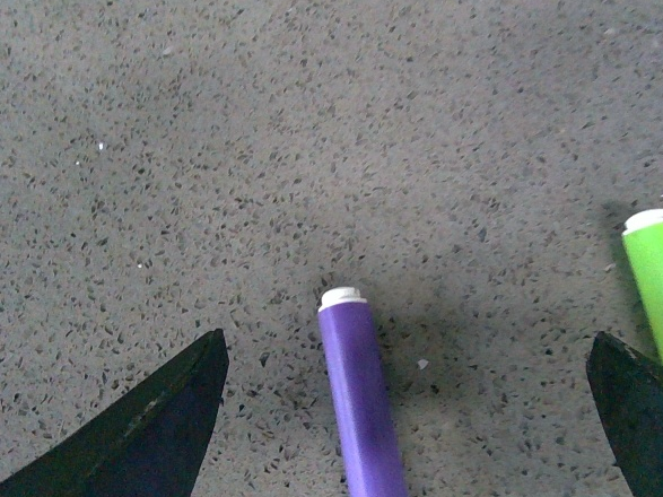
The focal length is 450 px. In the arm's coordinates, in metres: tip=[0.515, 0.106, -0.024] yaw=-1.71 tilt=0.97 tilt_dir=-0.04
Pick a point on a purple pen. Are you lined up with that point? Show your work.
Purple pen: at (373, 462)
Spot straight below the gripper: (407, 378)
Error right in the picture: about -0.009 m
Error up in the picture: about -0.023 m
Picture right, in the arm's axes = (cos(yaw), sin(yaw)) = (cos(-1.71), sin(-1.71)) = (-0.139, -0.990)
Picture up, in the arm's axes = (-sin(yaw), cos(yaw)) = (0.990, -0.139)
Move = error right * picture right + error up * picture up = -0.009 * (-0.139, -0.990) + (-0.023) * (0.990, -0.139) = (-0.022, 0.012) m
Goal = tip + move = (0.515, 0.106) + (-0.022, 0.012) = (0.493, 0.118) m
Distance to move = sqrt((-0.022)^2 + 0.012^2) = 0.025 m
Lined up (within 0.02 m)? 0.025 >= 0.02, so no
